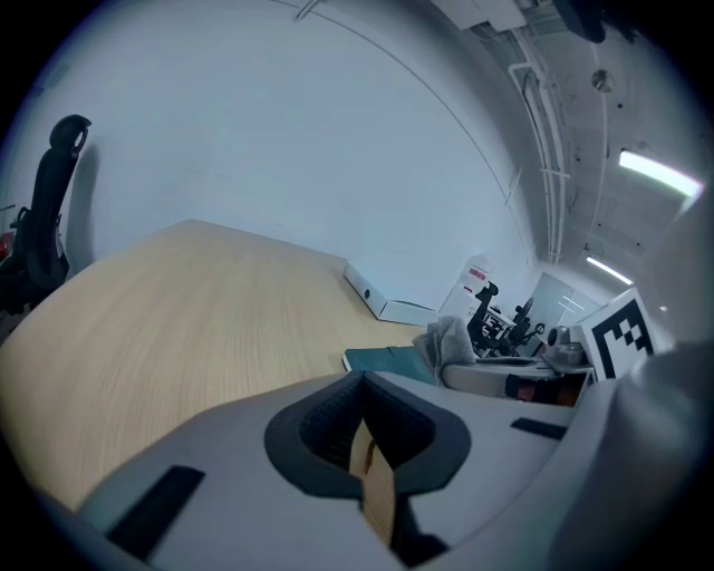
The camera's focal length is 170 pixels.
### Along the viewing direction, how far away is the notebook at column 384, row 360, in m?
0.272 m

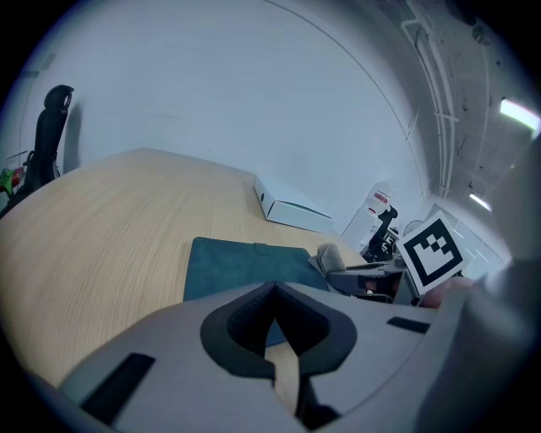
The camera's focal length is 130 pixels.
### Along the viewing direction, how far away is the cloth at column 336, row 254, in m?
0.204 m

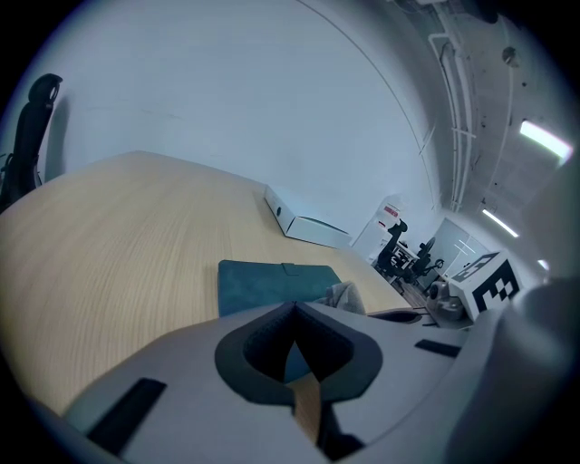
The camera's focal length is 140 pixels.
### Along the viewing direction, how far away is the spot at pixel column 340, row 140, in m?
0.934 m

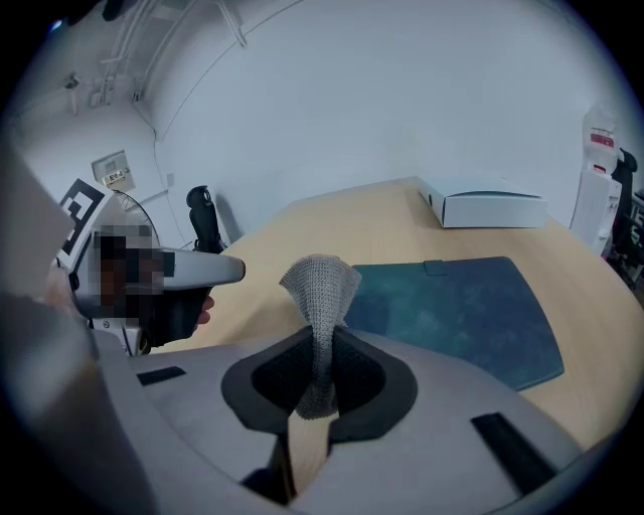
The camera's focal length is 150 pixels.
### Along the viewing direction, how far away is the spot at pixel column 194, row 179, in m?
1.317 m

